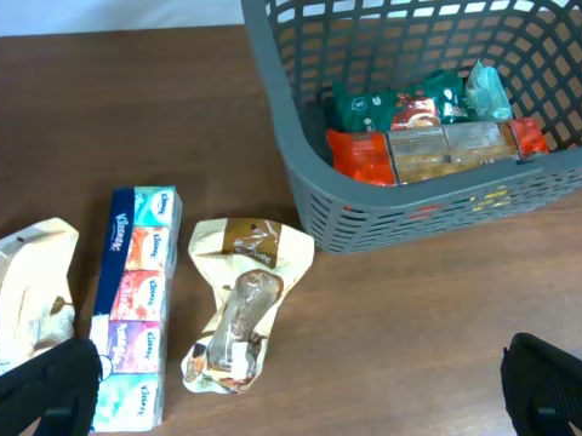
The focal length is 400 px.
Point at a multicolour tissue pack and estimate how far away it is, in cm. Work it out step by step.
Pixel: (127, 332)
Opposite edges: (95, 305), (167, 312)
Size in pixels = sqrt((167 - 95)^2 + (312 - 305)^2) = 72 px
Actual size: about 7.5 cm
Depth = focal length * actual size / size in pixels = 400 * 7.5 / 72 = 41.7 cm
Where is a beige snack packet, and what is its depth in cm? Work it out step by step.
Pixel: (252, 254)
Opposite edges: (243, 391), (252, 220)
Size in pixels = sqrt((252 - 243)^2 + (391 - 220)^2) = 171 px
Actual size: about 19.2 cm
Depth = focal length * actual size / size in pixels = 400 * 19.2 / 171 = 44.9 cm
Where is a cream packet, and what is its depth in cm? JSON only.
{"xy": [15, 271], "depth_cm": 41.8}
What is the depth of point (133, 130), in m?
0.570
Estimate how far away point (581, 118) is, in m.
0.489
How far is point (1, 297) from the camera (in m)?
0.405
